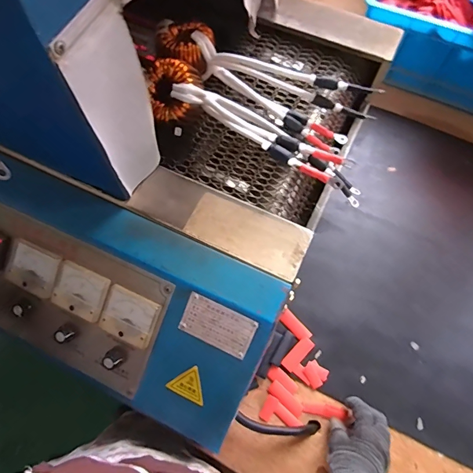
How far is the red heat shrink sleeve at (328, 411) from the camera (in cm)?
58.4
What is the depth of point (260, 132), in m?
0.436
